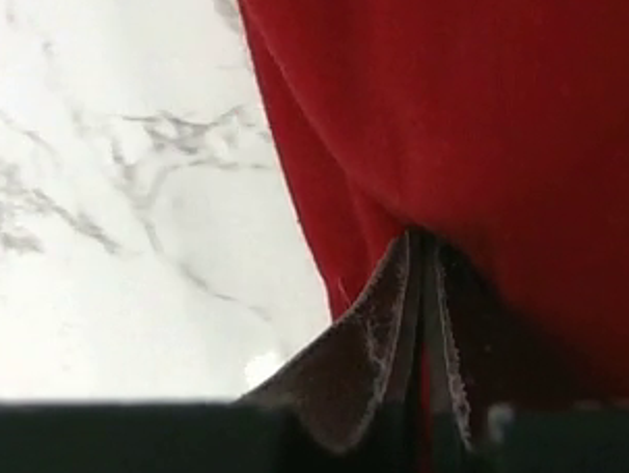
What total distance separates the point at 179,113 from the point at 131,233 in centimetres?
3.4

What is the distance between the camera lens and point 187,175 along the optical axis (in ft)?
0.634

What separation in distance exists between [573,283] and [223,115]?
0.092 m

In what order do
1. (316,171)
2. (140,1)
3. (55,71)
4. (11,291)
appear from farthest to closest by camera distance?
(11,291)
(55,71)
(140,1)
(316,171)

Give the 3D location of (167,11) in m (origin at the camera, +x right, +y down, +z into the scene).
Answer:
(-0.033, -0.051, 0.187)

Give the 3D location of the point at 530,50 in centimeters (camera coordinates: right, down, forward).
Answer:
(3.3, -2.8, 11.8)

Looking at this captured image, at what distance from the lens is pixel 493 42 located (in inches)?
4.75

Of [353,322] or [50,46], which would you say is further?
[50,46]

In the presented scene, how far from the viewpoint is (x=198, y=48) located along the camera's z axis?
0.184 meters

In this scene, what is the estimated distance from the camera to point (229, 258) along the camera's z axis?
19.1cm

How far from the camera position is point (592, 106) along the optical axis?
0.378ft

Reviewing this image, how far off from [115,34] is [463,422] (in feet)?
0.502

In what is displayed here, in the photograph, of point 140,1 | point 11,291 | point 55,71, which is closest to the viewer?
point 140,1

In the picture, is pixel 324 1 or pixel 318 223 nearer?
pixel 324 1

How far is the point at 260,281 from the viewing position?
0.614 feet

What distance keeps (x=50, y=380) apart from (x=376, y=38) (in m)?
0.149

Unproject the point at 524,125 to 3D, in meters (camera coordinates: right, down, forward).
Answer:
(0.032, -0.017, 0.120)

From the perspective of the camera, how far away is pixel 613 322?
12.2 cm

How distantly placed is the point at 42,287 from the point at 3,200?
0.026 m

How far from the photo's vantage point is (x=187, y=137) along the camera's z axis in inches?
7.52

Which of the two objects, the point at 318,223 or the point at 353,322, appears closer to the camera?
the point at 353,322

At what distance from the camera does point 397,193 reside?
0.445 feet

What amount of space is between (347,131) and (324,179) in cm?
2.2
